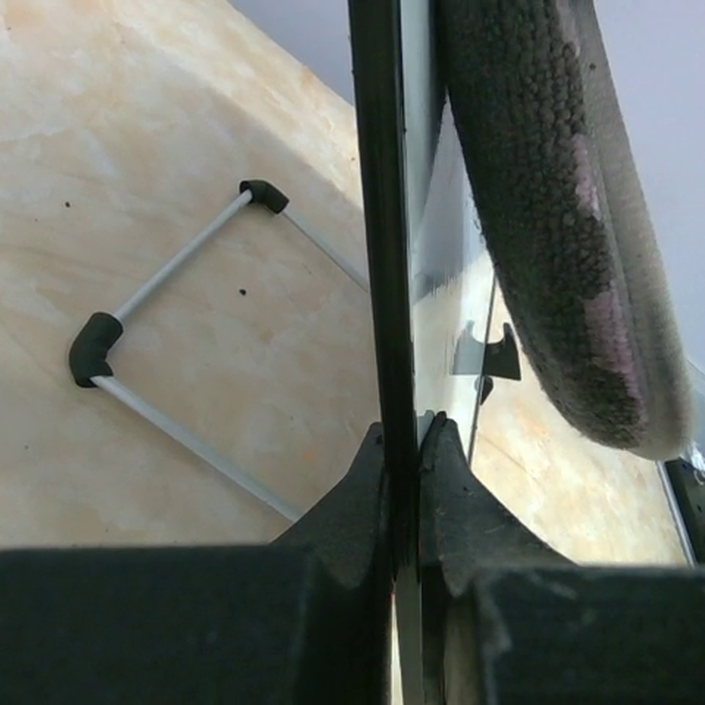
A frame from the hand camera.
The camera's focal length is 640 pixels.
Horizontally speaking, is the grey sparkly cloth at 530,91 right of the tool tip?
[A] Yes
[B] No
[A] Yes
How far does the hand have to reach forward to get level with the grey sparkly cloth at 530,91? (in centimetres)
0.5 centimetres
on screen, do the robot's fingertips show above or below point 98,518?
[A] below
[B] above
[B] above
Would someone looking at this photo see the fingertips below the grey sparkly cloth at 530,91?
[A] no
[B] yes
[B] yes
